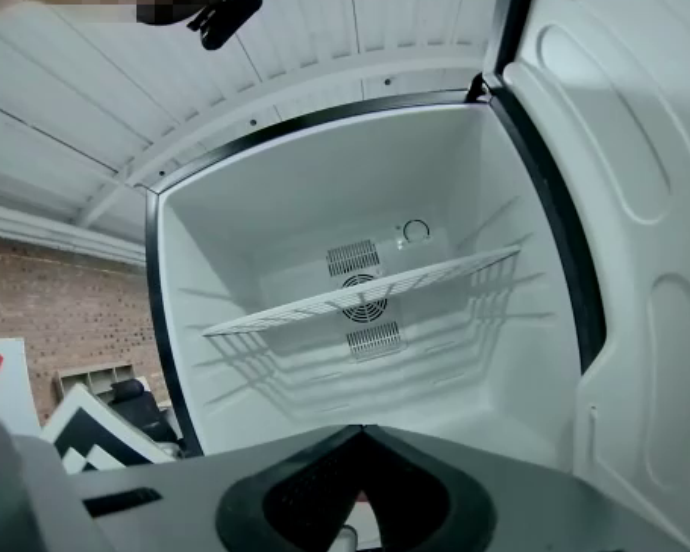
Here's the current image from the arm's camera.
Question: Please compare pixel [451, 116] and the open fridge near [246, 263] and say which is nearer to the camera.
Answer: Should be pixel [451, 116].

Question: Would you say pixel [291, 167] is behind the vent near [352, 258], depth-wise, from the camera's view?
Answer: No.

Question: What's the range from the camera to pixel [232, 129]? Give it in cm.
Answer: It's roughly 184.8 cm from the lens.

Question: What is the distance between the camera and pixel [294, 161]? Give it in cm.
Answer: Its depth is about 24.1 cm.

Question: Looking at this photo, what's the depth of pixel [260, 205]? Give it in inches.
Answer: Approximately 11.4 in.

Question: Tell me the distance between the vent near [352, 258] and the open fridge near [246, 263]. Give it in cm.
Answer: They're about 18.2 cm apart.

